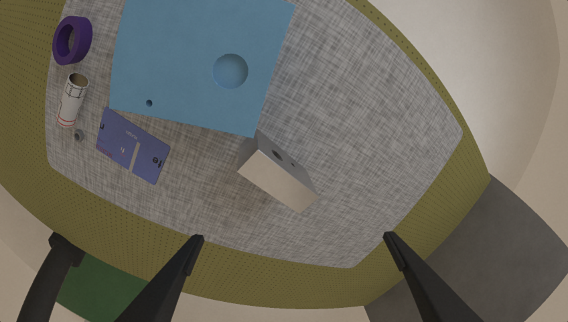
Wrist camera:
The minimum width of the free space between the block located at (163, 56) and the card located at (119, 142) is 30 millimetres.
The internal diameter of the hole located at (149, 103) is 5 millimetres.
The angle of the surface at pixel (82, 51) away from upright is 0 degrees.
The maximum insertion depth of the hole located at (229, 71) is 3 millimetres.
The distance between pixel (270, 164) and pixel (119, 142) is 159 millimetres.
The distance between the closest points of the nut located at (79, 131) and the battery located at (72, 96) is 9 millimetres.
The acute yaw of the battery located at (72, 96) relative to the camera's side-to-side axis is 43 degrees.
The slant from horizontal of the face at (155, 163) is 0 degrees.
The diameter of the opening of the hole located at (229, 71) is 22 millimetres.
